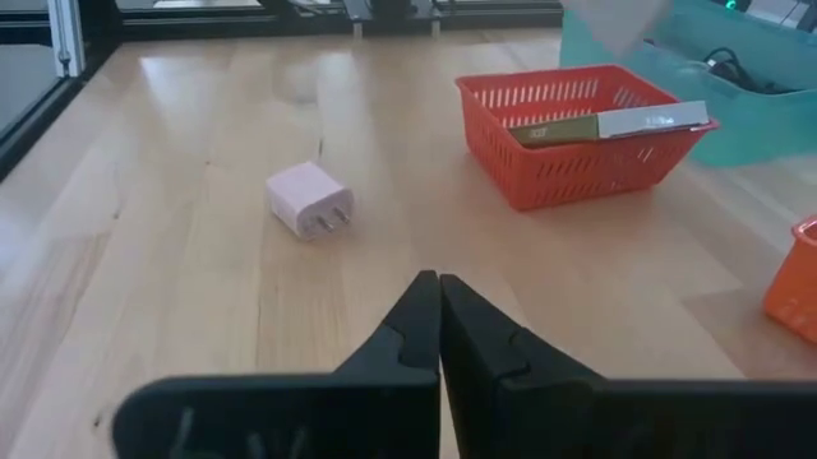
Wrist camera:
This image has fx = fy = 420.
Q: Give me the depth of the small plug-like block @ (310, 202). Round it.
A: 25 centimetres
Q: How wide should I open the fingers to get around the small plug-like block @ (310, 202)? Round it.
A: 5 centimetres
